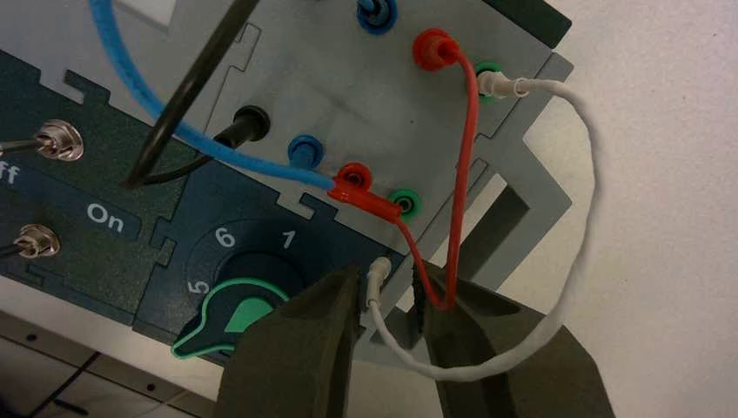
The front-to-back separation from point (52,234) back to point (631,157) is 7 cm.
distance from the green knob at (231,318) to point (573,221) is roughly 23 cm
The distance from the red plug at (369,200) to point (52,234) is 15 cm.
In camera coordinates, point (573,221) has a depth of 25 cm.
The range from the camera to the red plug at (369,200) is 14 cm.
